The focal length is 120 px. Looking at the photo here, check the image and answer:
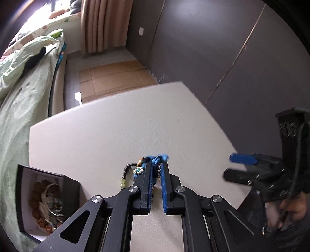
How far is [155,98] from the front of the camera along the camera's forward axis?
27.4 centimetres

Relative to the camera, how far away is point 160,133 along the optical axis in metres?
0.230

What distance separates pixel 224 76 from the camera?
19.37 inches

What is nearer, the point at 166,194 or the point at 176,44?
the point at 166,194

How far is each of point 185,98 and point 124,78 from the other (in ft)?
2.834

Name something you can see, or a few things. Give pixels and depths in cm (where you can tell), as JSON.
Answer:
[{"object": "small flower charm", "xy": [138, 170], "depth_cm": 13.7}, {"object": "beaded strand", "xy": [125, 174]}, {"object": "open black box", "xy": [46, 199]}]

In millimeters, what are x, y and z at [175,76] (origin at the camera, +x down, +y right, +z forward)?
(-431, 149, 805)

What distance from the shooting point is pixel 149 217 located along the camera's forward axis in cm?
15.1

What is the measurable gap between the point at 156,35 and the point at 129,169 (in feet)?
3.518

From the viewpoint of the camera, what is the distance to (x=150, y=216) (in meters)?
0.152

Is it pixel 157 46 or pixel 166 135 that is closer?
pixel 166 135

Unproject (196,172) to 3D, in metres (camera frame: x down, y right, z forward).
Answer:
(0.070, 0.075, 0.204)

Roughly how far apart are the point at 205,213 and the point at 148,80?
1.087 m

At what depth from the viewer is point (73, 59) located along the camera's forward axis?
3.326 ft

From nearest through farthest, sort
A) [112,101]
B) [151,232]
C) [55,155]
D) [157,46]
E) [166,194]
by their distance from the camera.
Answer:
1. [166,194]
2. [151,232]
3. [55,155]
4. [112,101]
5. [157,46]

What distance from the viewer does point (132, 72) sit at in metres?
1.030

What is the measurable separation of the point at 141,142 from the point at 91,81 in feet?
3.249

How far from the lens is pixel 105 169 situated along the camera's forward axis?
0.573 ft
